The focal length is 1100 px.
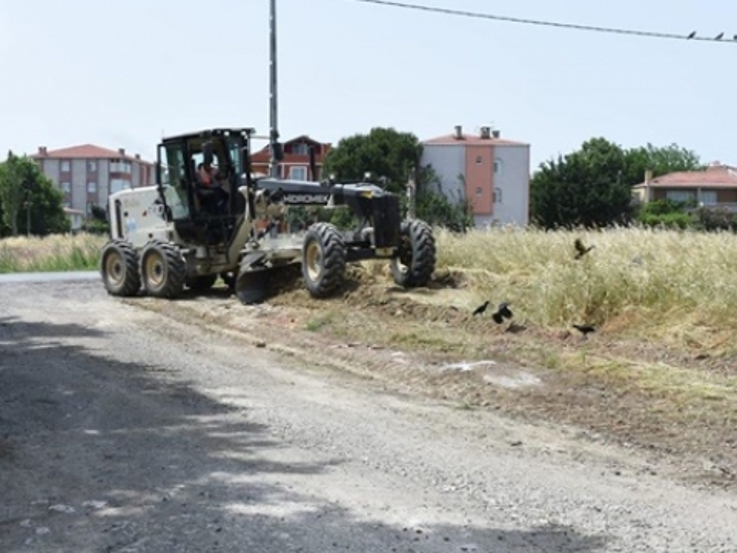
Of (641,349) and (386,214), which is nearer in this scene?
(641,349)

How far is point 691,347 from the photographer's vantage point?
11301mm

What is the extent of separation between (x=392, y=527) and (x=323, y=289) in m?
10.9

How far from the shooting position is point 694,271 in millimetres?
13385

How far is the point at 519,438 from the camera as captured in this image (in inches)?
327

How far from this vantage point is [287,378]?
11158 mm

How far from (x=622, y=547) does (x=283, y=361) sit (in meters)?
7.28

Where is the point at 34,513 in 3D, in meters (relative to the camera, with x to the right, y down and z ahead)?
(-1.88, 1.33, 6.14)

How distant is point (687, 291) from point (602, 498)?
654cm

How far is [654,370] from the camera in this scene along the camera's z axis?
10187mm

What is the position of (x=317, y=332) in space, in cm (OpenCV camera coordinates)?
(-68, 74, 1455)

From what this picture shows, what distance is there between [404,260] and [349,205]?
4.45 feet

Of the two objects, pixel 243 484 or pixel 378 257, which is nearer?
pixel 243 484

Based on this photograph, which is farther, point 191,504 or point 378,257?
point 378,257

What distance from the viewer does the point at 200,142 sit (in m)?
19.0

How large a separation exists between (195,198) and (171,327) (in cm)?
434

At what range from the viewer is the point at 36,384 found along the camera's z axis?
10556 millimetres

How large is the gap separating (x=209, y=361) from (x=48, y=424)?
3705 mm

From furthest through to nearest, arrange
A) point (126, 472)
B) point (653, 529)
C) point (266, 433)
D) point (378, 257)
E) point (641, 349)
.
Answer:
point (378, 257) > point (641, 349) > point (266, 433) > point (126, 472) > point (653, 529)

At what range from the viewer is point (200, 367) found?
11.9 meters

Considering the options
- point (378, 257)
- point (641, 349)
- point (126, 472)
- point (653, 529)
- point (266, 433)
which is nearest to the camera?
point (653, 529)

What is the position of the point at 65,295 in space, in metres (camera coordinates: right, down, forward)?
(-5.85, 0.37, 21.08)

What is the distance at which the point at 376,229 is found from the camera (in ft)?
55.2
